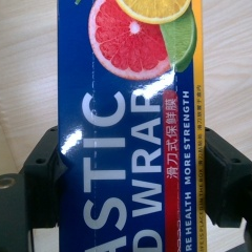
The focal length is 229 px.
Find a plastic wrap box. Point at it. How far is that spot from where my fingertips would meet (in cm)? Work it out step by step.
Where the fingertips would meet: pixel (125, 141), depth ≈ 11.4 cm
Plastic wrap box: pixel (130, 137), depth ≈ 8.1 cm
Ahead = object depth - fingertip depth = 8.1 - 11.4 = -3.3 cm
Right of the fingertips ≈ -0.1 cm
Down from the fingertips ≈ -0.4 cm
Distance = √(ahead² + right² + down²) = √((-3.3)² + (-0.1)² + (-0.4)²) = 3.3 cm
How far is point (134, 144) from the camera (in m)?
0.081
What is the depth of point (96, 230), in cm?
8.0
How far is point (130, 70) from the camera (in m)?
0.082
